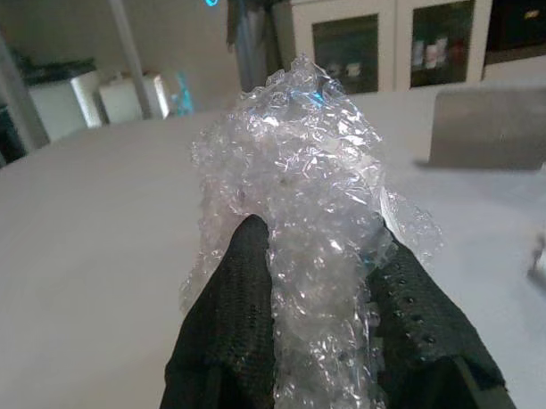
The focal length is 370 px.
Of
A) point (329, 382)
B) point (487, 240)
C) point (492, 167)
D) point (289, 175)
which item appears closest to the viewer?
point (329, 382)

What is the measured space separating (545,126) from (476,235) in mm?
104

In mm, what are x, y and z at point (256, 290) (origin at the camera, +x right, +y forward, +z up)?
(-3, 66, -16)

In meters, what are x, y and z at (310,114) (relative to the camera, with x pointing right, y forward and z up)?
(0.011, 0.108, 0.027)

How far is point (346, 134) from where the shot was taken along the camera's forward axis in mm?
107

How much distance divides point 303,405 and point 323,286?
0.89 inches

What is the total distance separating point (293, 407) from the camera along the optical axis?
6.8 cm

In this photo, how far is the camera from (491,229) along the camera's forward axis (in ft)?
0.716

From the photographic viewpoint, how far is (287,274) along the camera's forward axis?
0.075 metres

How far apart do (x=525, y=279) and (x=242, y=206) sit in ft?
0.533

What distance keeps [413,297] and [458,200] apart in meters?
0.219

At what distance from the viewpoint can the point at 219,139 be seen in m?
0.112

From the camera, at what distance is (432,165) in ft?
0.972

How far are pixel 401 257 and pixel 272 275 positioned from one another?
0.087ft

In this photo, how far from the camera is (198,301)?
0.068 m

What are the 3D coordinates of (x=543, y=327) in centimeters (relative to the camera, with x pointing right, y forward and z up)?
(11.9, 15.5, -5.4)

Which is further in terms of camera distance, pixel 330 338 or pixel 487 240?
pixel 487 240

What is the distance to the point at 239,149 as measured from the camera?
0.354 ft

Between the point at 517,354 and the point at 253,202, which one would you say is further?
the point at 517,354

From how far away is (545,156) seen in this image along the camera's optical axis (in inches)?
10.10

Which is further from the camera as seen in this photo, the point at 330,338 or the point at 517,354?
the point at 517,354

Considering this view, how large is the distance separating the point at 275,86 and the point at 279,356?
0.075m

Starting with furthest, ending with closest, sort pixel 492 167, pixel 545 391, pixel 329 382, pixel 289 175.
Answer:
pixel 492 167
pixel 545 391
pixel 289 175
pixel 329 382
